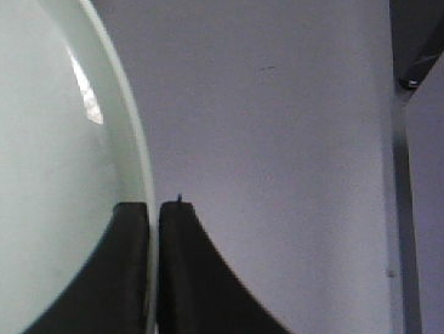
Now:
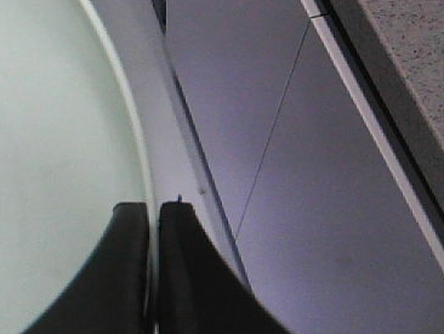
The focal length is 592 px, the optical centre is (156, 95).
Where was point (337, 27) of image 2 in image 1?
out of view
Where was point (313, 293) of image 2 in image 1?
out of view
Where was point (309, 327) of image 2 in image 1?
out of view
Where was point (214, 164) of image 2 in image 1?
[428, 260]
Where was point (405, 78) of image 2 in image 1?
out of view
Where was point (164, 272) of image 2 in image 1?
on the gripper
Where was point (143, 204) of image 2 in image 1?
on the gripper
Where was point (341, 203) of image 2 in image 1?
out of view
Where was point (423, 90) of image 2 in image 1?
out of view
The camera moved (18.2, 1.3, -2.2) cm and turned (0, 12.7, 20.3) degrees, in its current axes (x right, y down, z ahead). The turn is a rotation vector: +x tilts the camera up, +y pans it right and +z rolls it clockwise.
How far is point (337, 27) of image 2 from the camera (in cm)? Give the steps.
Match in image 1: out of view, so can't triangulate
Depth: about 51.0 cm
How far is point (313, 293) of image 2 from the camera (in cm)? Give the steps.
Match in image 1: out of view, so can't triangulate
Depth: about 69.3 cm
